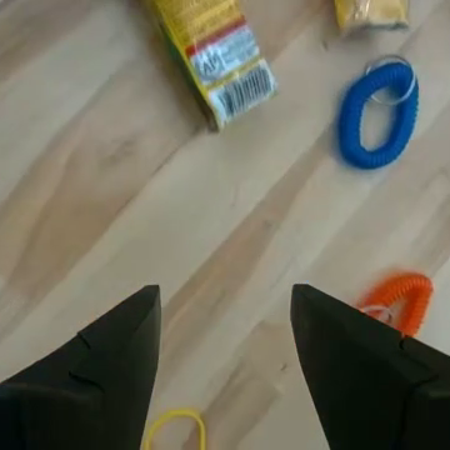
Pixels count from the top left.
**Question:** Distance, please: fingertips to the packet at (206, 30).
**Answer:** The packet at (206, 30) is 10.2 centimeters away.

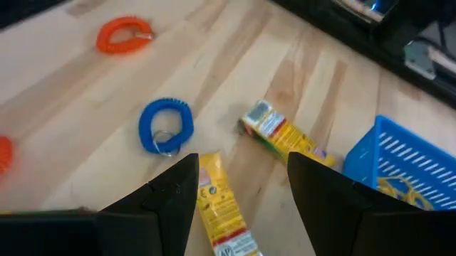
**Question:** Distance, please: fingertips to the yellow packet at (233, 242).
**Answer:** The yellow packet at (233, 242) is 7.1 centimeters away.

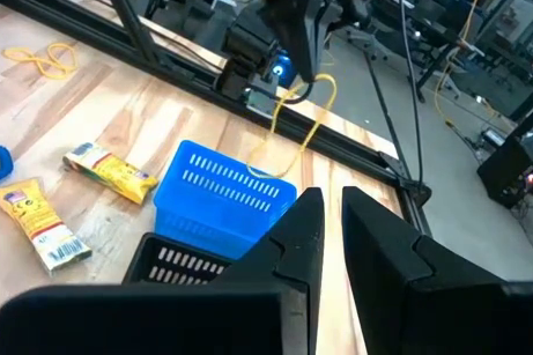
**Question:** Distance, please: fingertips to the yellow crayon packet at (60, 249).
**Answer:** The yellow crayon packet at (60, 249) is 30.6 centimeters away.

